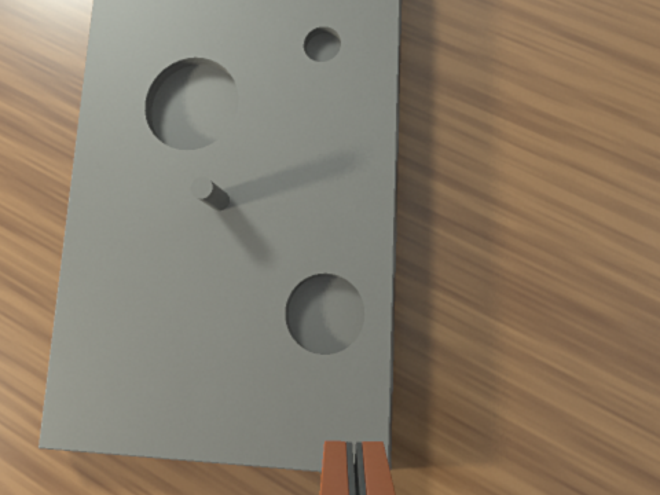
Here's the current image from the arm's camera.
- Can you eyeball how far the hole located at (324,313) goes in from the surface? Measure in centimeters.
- Approximately 0.6 centimetres
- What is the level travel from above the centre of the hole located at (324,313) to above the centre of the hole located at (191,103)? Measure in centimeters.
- Approximately 9.8 centimetres
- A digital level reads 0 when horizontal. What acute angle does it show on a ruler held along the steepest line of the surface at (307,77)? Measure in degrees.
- Approximately 0°
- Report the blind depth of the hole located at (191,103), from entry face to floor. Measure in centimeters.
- Approximately 0.7 centimetres
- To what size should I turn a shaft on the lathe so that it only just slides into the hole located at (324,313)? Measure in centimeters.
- Approximately 2.9 centimetres
